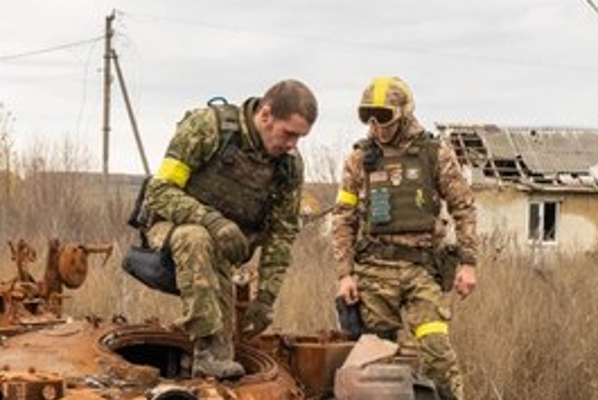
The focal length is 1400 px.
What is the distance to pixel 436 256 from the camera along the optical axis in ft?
28.5

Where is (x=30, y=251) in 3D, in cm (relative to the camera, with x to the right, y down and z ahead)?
(-127, 24, 653)

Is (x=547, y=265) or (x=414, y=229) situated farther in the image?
(x=547, y=265)

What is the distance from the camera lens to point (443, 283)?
28.7 ft

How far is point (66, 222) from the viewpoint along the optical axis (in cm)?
1862

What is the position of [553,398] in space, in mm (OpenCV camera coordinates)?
(2334, 1832, 13069)

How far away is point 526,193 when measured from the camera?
96.4ft

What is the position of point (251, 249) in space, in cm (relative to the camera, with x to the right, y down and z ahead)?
(-22, 23, 653)

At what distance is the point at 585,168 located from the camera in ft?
102

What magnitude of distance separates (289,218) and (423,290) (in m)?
1.94

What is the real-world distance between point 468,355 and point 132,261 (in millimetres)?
7556

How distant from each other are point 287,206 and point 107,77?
14.1 metres

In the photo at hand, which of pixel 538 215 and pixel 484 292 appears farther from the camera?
pixel 538 215

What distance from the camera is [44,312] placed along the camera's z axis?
6.32m

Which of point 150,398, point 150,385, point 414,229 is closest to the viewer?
point 150,398

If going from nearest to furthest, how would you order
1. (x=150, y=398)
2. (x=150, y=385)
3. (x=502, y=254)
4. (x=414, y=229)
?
1. (x=150, y=398)
2. (x=150, y=385)
3. (x=414, y=229)
4. (x=502, y=254)

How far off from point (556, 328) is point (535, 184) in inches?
636

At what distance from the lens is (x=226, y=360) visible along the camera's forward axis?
5.85 m

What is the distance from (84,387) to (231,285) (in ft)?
4.03

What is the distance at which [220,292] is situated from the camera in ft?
19.5

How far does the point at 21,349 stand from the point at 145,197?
3.75 feet

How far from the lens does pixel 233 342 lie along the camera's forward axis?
245 inches

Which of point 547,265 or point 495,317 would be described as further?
point 547,265
